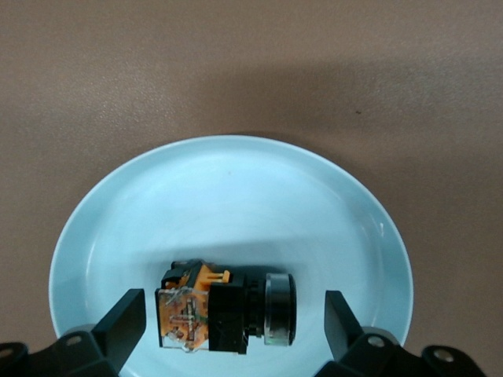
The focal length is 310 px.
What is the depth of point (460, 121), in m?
0.152
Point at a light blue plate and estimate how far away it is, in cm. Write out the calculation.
Position in the image: (240, 200)
Edges: (53, 256), (407, 256)
Apparent size = 407 − 53 = 354 px
Actual size ≈ 17.2 cm
Depth = focal length × actual size / apparent size = 310 × 17.2 / 354 = 15.1 cm
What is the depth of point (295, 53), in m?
0.143
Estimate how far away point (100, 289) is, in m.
0.168
